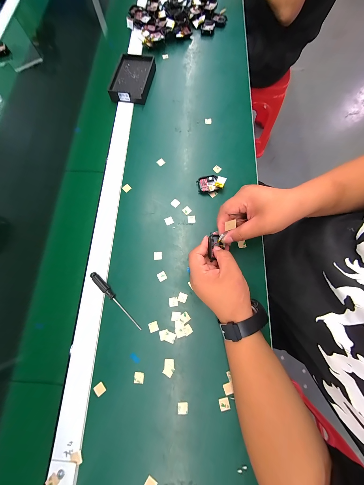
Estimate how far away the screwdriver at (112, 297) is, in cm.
29.2
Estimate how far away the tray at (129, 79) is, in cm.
42.6
